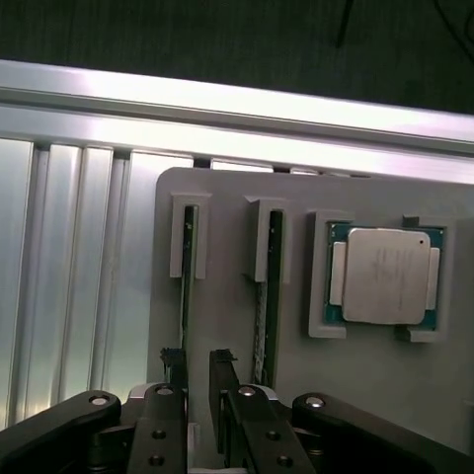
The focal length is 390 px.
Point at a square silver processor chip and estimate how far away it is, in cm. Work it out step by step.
Location: (386, 259)
Edge pixels: (382, 323), (390, 229)
Apparent size = sqrt((390 - 382)^2 + (323 - 229)^2) = 94 px
True size: about 4.2 cm
Distance from the camera = focal length * true size / apparent size = 390 * 4.2 / 94 = 17.4 cm
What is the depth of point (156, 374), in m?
0.19
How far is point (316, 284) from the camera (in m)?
0.18
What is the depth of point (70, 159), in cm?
19.2
